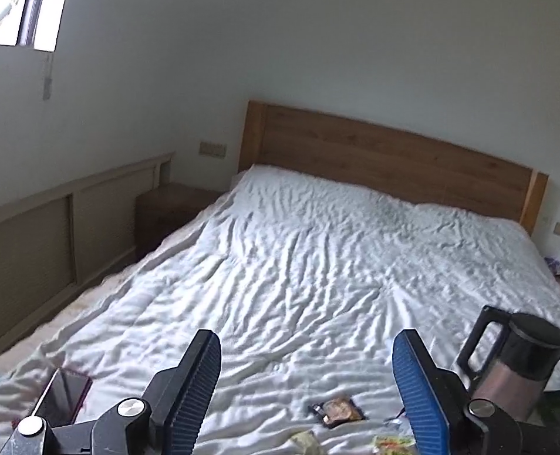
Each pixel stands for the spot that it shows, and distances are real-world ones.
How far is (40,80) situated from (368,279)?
1.292 m

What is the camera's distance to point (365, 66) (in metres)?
1.850

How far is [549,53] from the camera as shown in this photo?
158.2 cm

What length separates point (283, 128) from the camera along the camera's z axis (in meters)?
1.979

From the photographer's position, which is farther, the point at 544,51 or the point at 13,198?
the point at 544,51

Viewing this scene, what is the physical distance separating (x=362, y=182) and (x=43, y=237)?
1.615m

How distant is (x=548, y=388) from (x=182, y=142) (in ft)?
7.174

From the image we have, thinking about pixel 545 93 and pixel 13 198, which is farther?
pixel 545 93

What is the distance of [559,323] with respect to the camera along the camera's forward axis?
94.0 centimetres

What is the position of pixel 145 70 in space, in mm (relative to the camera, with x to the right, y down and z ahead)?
(-696, -806, 1642)

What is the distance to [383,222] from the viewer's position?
5.212ft

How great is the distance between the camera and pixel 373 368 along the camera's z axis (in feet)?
2.206

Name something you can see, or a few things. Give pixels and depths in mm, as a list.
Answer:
- bed (302, 271): 1069 mm

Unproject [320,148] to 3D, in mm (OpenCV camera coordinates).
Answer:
(220, -438, 1967)

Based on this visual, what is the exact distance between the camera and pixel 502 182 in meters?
1.812

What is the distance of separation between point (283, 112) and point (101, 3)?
1.158 metres

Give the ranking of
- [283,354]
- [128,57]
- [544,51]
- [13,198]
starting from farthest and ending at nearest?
[544,51] > [128,57] > [13,198] > [283,354]

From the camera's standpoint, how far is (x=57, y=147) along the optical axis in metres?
1.163
